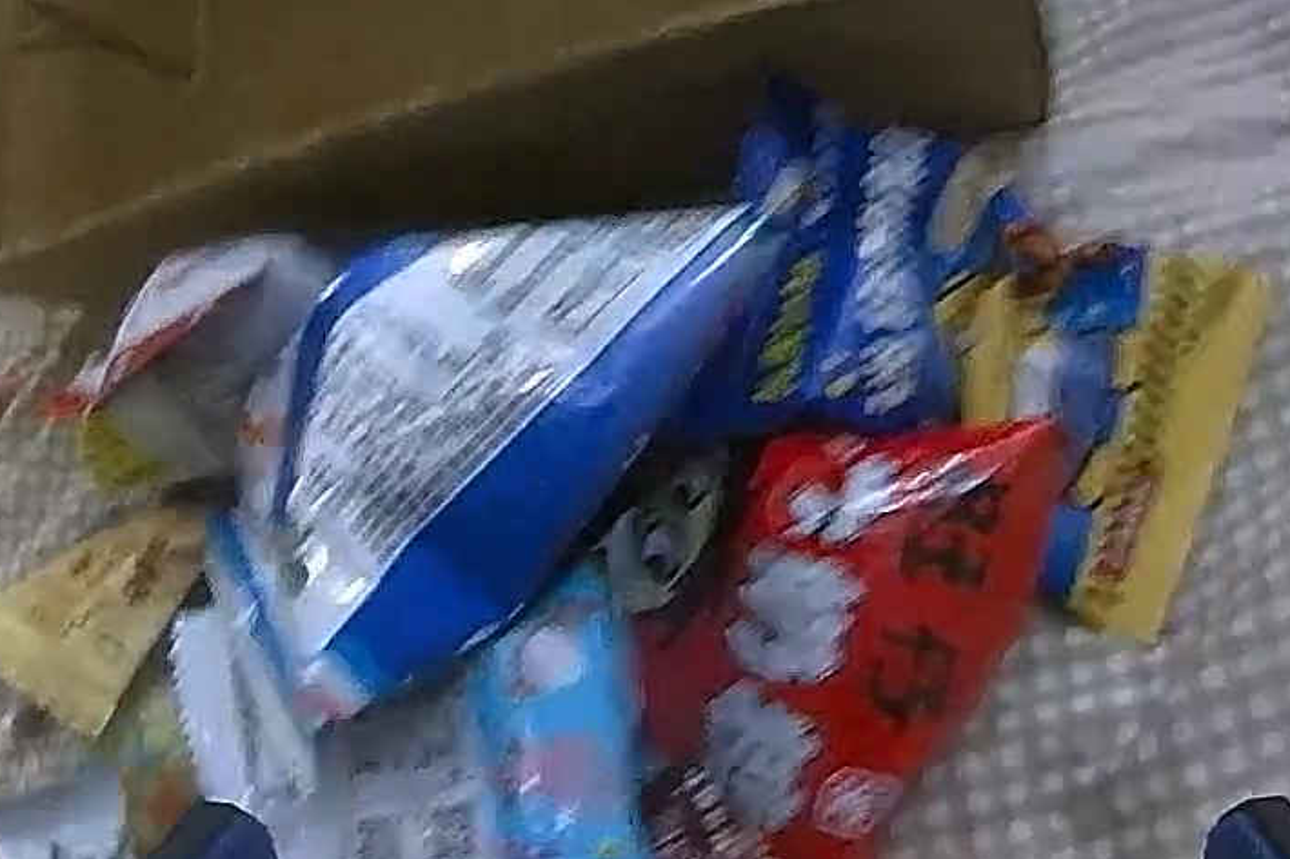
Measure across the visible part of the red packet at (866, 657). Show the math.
True size ≈ 4.8 cm
Opposite edges: (708, 595), (976, 701)
Size in pixels = sqrt((976 - 708)^2 + (701 - 595)^2) = 288 px
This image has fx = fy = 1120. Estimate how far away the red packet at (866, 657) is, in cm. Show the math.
Depth = focal length * true size / size in pixels = 1120 * 4.8 / 288 = 18.7 cm
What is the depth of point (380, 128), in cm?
20.2
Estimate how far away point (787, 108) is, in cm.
20.7
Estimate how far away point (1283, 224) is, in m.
0.217
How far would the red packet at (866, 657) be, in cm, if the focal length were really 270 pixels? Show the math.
Depth = focal length * true size / size in pixels = 270 * 4.8 / 288 = 4.5 cm
